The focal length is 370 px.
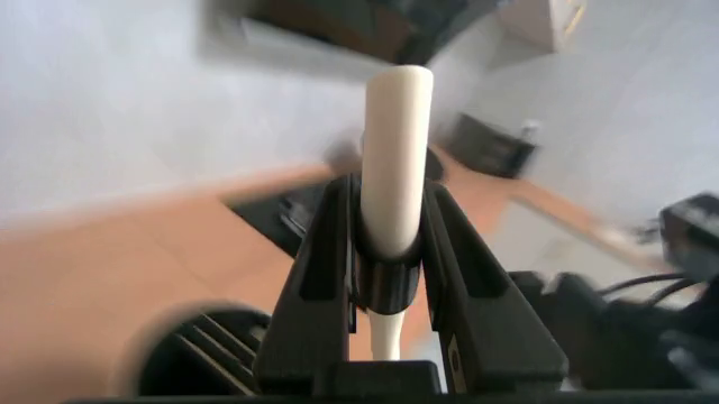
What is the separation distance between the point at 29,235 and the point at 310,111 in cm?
77.1

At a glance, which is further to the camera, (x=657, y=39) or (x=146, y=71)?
(x=657, y=39)

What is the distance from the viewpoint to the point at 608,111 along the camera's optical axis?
1.878m

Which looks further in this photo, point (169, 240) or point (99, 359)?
point (169, 240)

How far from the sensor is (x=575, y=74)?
1.926 m

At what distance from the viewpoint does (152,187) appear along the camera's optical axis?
31.17 inches

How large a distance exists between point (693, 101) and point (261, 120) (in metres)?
1.960

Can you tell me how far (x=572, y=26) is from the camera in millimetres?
1816

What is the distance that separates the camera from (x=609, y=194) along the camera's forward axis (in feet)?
6.372

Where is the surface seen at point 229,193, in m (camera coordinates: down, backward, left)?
(-0.034, -0.954, 0.337)

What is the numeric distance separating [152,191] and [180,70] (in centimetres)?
27.4

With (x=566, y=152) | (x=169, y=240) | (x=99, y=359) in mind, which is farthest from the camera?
(x=566, y=152)

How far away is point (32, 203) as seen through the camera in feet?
1.960

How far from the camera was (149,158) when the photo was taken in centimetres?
74.6

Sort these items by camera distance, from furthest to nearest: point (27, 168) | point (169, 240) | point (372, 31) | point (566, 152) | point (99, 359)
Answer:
point (566, 152) > point (372, 31) > point (169, 240) > point (27, 168) > point (99, 359)

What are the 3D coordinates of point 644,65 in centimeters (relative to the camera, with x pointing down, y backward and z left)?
(-68.2, -174.7, -137.8)

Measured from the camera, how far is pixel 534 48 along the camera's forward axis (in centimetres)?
201.6

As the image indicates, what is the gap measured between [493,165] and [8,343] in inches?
78.67

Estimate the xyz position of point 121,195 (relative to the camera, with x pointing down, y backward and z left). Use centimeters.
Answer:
(-2.2, -73.4, 48.0)

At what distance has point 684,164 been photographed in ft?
5.724

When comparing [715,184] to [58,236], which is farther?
[715,184]

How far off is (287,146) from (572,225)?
1.329 meters

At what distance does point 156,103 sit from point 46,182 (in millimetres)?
225
